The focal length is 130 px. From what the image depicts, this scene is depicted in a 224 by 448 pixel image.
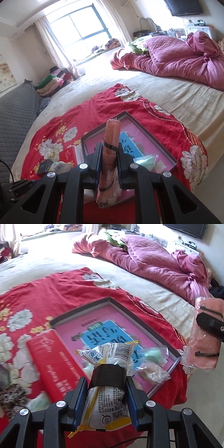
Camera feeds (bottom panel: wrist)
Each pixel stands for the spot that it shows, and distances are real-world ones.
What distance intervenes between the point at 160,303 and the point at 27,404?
57.5 centimetres

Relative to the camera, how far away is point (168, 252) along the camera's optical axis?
2.756ft

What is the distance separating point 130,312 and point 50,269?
0.632m

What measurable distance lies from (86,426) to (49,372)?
11.8cm

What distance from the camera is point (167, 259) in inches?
27.67

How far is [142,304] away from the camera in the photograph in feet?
1.479

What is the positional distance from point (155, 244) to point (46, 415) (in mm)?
1211

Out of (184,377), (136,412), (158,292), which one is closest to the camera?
(136,412)

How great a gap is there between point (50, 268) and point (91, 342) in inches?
26.20

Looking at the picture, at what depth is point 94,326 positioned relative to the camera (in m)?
0.357

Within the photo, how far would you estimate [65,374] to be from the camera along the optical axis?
177 mm

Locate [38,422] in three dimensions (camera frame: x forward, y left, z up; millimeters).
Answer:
(54, 46, -53)

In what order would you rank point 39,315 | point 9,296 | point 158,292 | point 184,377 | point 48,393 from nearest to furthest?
point 48,393 < point 184,377 < point 39,315 < point 9,296 < point 158,292

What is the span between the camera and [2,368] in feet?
0.689

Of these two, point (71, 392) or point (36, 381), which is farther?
point (36, 381)

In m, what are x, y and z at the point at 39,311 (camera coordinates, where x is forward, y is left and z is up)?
(0.382, 0.253, 0.091)

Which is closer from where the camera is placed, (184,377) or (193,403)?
(184,377)

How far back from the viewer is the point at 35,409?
17.6 centimetres

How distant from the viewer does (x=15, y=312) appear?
1.223 ft

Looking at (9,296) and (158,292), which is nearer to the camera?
(9,296)

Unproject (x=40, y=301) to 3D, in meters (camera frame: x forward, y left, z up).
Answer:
(0.424, 0.277, 0.144)

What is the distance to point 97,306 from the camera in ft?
1.333

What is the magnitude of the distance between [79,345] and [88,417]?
0.236m
